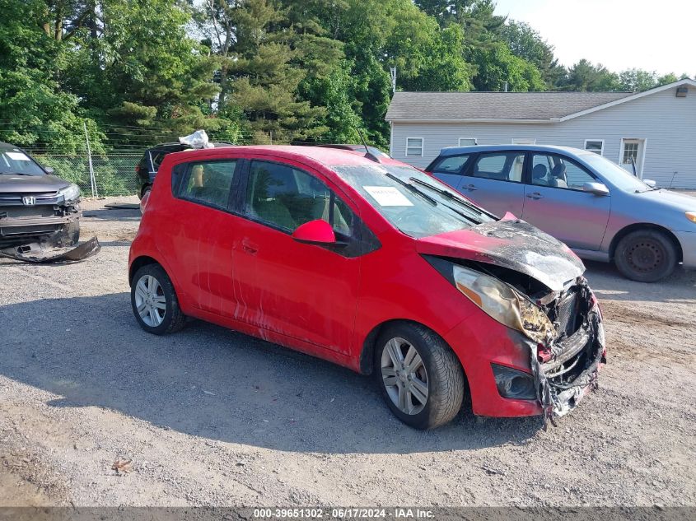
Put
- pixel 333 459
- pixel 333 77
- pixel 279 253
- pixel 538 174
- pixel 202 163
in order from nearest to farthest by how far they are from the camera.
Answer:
1. pixel 333 459
2. pixel 279 253
3. pixel 202 163
4. pixel 538 174
5. pixel 333 77

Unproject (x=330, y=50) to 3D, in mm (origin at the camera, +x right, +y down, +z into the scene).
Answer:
(-1294, -15710, 41594)

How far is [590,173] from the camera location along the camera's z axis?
799 cm

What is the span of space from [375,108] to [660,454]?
45.3 metres

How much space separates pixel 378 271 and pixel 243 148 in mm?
1842

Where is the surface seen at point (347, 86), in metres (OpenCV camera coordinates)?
(-0.06, -13.75, 43.78)

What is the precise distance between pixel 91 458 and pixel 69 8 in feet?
90.2

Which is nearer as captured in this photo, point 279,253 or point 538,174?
point 279,253

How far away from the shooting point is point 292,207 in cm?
427

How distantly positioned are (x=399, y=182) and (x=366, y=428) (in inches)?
76.1

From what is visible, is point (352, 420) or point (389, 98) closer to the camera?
point (352, 420)

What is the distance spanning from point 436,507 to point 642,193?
6.60 metres

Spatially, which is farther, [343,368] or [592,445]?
[343,368]

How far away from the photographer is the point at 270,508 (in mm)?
2873

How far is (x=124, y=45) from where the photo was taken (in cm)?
2588

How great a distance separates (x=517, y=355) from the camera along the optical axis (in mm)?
3318

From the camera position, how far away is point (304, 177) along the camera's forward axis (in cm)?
423

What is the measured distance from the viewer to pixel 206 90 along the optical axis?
28453 mm

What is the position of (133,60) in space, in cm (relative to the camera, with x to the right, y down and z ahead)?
(-997, -928, 2578)

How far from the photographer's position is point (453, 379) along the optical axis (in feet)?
11.3

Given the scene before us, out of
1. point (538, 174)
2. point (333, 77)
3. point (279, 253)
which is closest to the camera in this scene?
point (279, 253)

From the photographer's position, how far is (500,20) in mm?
74250

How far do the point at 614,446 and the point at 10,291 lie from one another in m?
6.72
